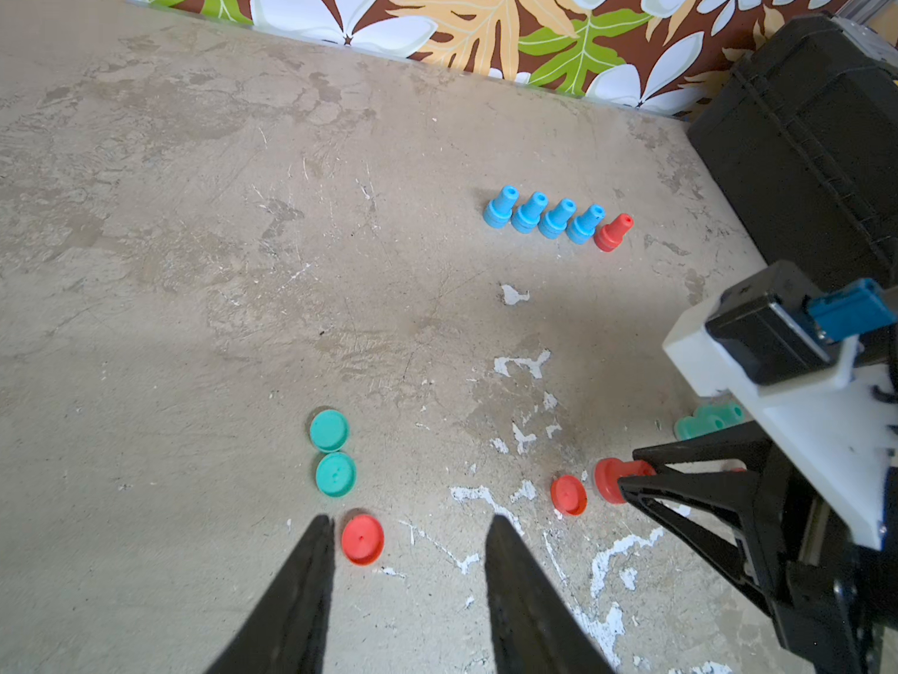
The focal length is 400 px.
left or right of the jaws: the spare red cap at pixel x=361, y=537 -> I'm going with left.
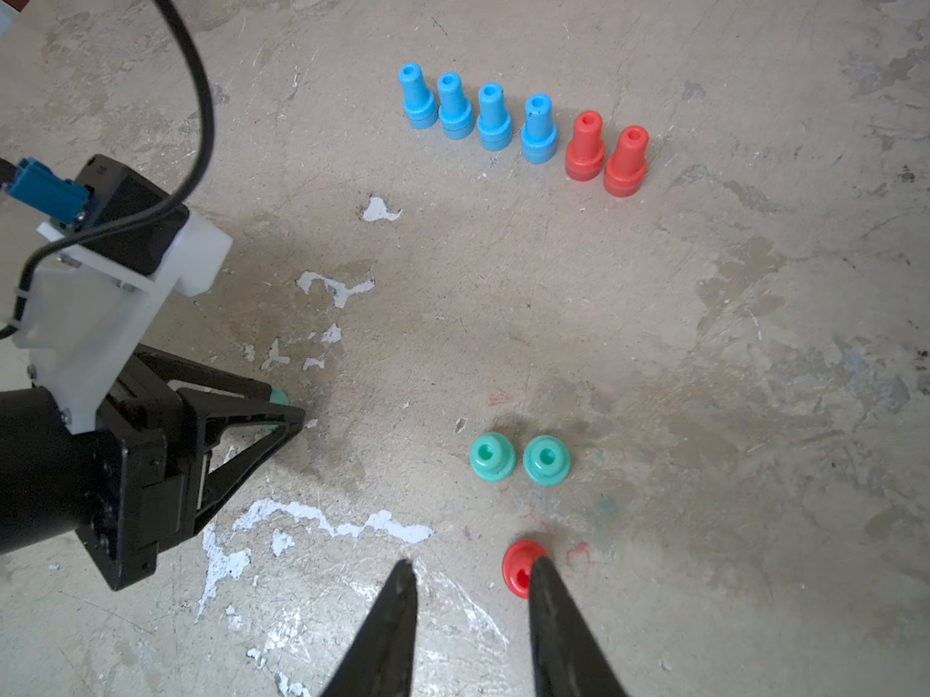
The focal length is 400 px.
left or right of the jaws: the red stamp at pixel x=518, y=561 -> I'm going with right.
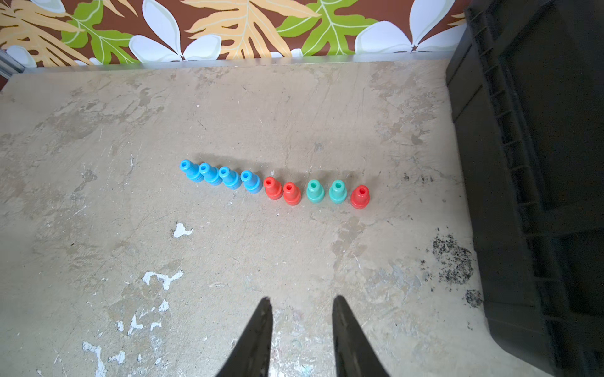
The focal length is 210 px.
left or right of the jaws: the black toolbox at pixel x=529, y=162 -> I'm going with right.
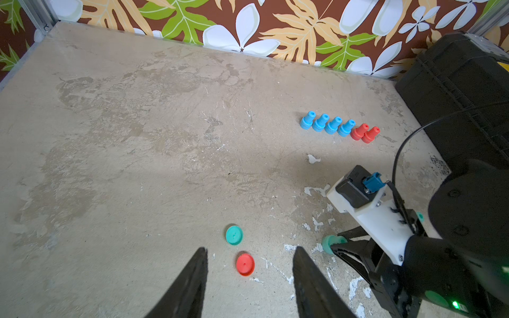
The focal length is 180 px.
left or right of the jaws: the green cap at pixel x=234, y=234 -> I'm going with left.
